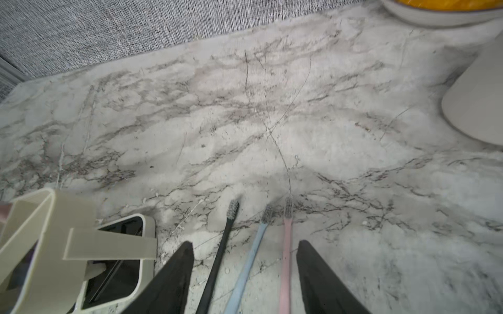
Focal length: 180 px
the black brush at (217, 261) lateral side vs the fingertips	left
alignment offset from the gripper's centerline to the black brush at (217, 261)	left: 3.0 cm and down: 9.3 cm
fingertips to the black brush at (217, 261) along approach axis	5.6 cm
